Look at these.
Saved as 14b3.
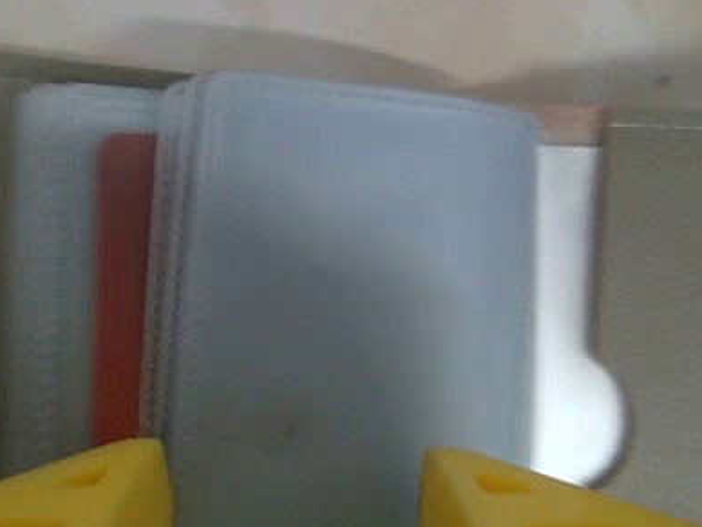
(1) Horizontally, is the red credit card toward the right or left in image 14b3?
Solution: Left.
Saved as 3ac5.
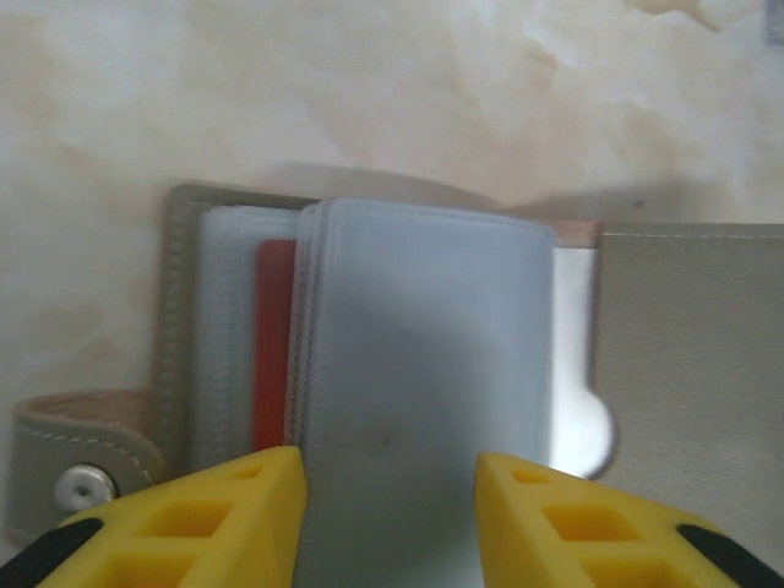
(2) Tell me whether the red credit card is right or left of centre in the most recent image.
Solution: Left.
